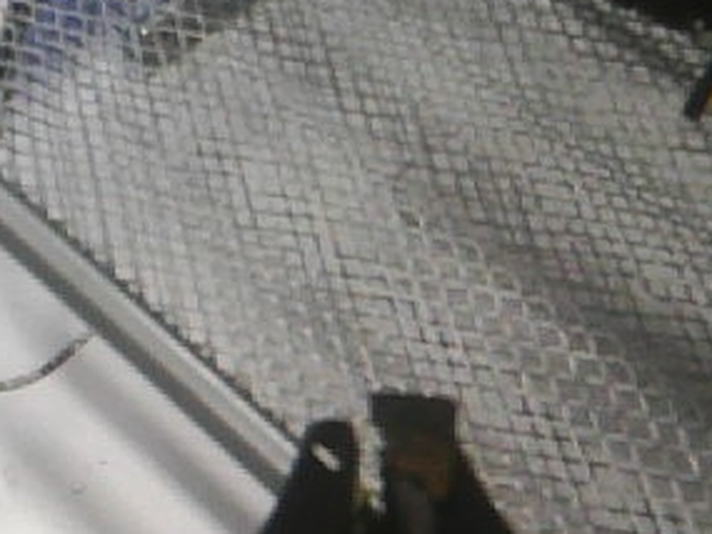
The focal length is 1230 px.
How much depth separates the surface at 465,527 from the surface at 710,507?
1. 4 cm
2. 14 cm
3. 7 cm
2
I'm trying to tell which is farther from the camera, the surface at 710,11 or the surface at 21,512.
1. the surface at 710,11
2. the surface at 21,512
2
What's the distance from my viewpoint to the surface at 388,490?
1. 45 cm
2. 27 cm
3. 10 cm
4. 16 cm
3
